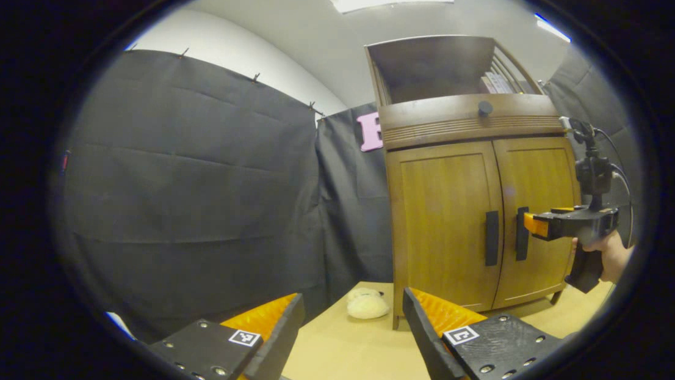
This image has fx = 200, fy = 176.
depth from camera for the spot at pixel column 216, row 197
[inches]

The camera is 39.0 inches from the spot at pixel column 216, row 197.

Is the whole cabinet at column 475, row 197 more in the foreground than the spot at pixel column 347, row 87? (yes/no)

Yes.

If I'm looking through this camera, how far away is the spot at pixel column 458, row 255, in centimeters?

The camera is 46.0 centimeters from the spot at pixel column 458, row 255.

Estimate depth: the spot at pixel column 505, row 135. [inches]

About 16.3 inches from the camera.

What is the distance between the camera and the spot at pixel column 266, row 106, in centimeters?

The spot at pixel column 266, row 106 sits about 141.4 centimeters away.

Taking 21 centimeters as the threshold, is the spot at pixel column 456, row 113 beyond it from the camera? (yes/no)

Yes.

